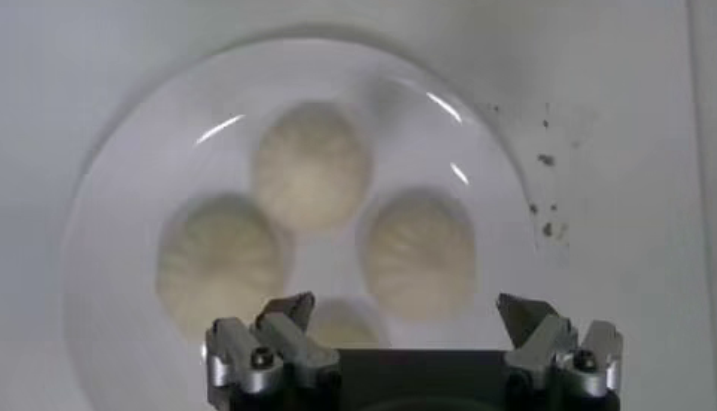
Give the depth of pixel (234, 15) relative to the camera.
Somewhere near 35 cm.
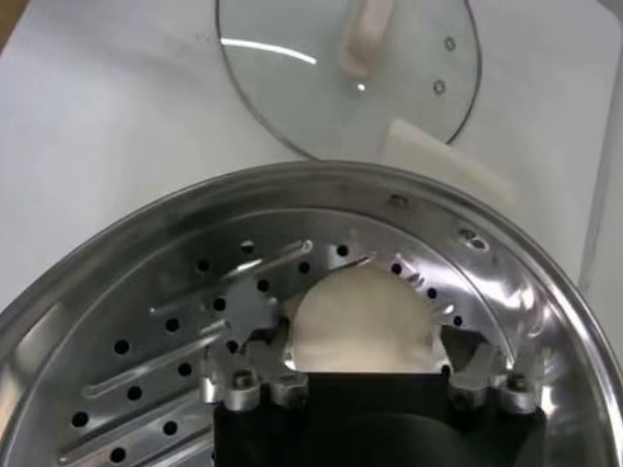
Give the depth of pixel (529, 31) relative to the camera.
Somewhere near 48 cm.
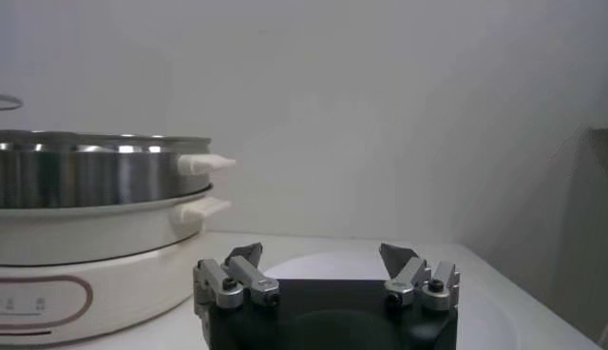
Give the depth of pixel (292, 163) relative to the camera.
Somewhere near 71 cm.
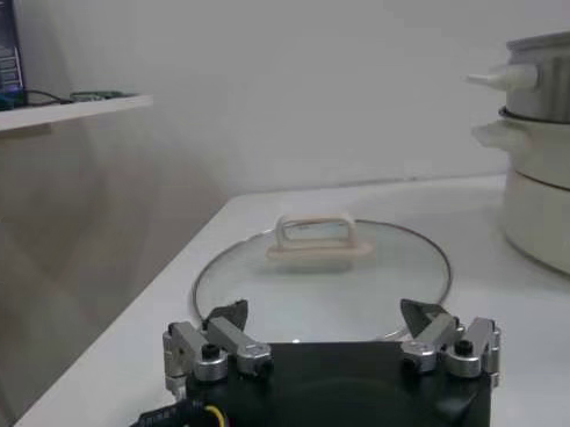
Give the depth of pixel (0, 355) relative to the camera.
Somewhere near 111 cm.
